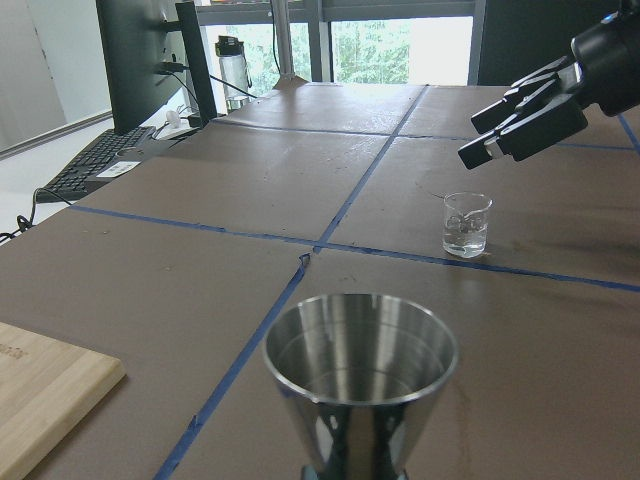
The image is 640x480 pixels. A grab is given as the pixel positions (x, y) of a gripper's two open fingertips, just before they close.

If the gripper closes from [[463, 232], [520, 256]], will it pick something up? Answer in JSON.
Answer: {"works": false, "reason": "finger_hits_object"}

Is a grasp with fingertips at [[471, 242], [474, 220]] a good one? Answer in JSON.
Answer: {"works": true}

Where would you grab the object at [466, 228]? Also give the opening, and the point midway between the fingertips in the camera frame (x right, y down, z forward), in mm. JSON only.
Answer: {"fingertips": [[430, 231], [501, 229]], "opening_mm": 75, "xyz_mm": [156, -13, 500]}

